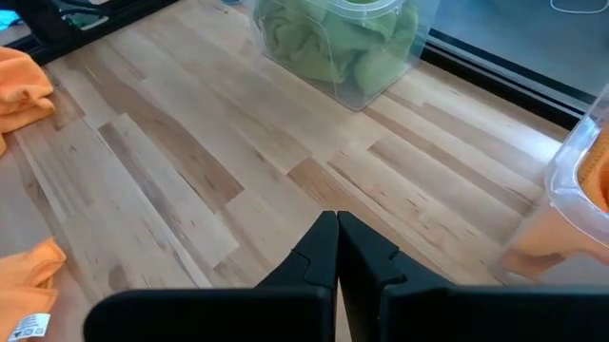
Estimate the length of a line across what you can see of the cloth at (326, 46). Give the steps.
Real span ≈ 20.0 cm
Opposite edges: (267, 45), (409, 48)
Span in the image = √((409 − 267)² + (48 − 45)²) = 142 px
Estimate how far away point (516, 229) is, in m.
0.301
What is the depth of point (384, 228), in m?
0.314
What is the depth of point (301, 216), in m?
0.328
